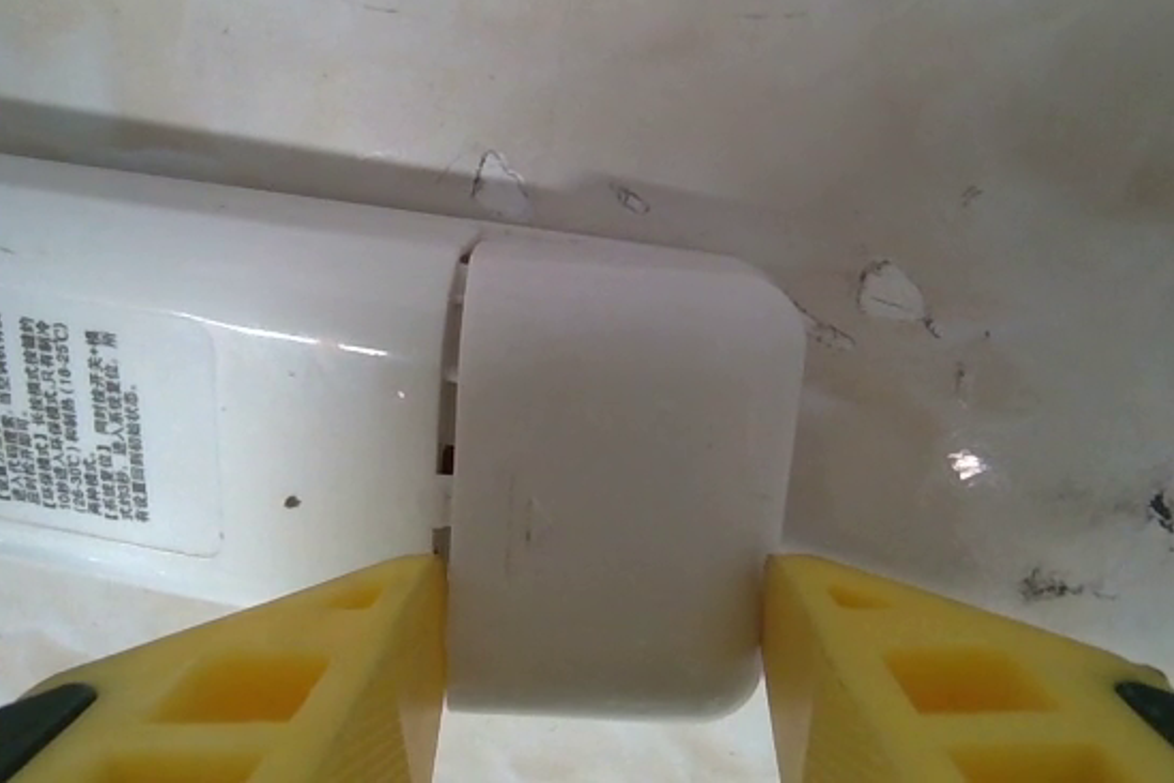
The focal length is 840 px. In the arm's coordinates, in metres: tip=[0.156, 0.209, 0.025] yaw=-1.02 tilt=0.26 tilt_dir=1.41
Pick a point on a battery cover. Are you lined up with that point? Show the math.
Battery cover: at (623, 463)
Spot straight below the gripper: (607, 596)
Gap right in the image ≈ 0.002 m
Gap up in the image ≈ 0.016 m
Image right, in the arm's axes = (cos(yaw), sin(yaw)) = (cos(-1.02), sin(-1.02)) = (0.523, -0.852)
Image up, in the arm's axes = (-sin(yaw), cos(yaw)) = (0.852, 0.523)
Move = gap right × image right + gap up × image up = 0.002 × (0.523, -0.852) + 0.016 × (0.852, 0.523) = (0.015, 0.007) m
Target = tip + move = (0.156, 0.209) + (0.015, 0.007) = (0.171, 0.216) m
Distance to move = √(0.015² + 0.007²) = 0.017 m
Lined up (within 0.02 m)? 0.017 < 0.02, so yes
